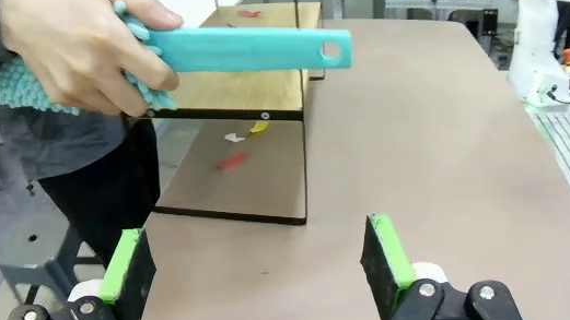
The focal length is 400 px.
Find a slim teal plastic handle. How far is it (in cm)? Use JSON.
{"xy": [227, 49], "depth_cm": 25.2}
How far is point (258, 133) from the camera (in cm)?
65.0
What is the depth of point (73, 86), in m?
0.25
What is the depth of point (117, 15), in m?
0.24
